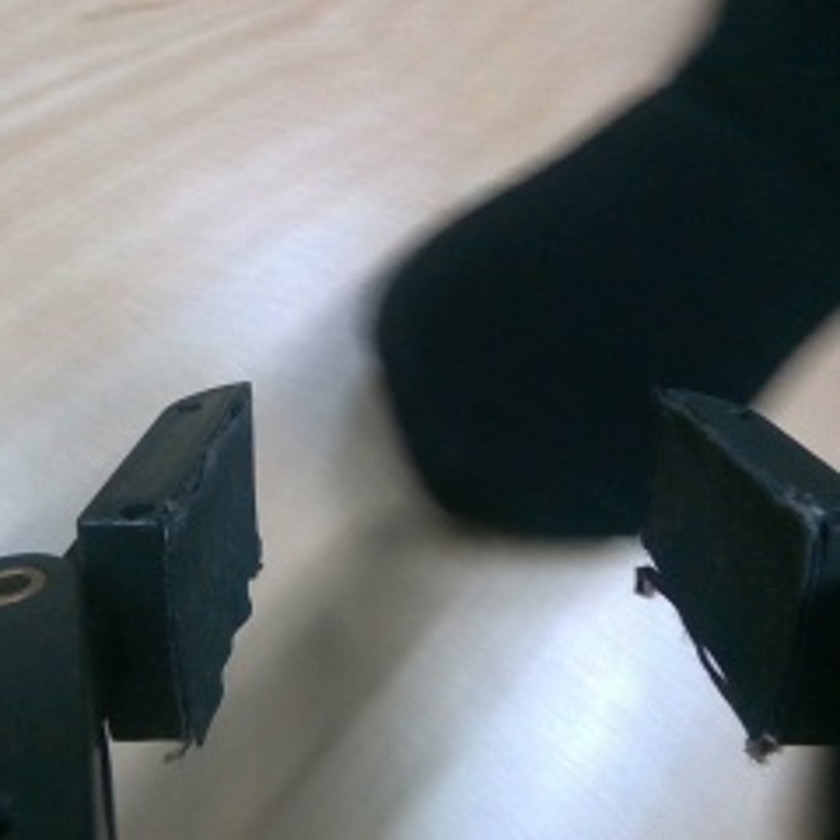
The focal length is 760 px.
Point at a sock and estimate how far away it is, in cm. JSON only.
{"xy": [645, 271], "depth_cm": 18.9}
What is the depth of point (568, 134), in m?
0.20
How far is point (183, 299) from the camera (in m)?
0.16
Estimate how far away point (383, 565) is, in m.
0.15
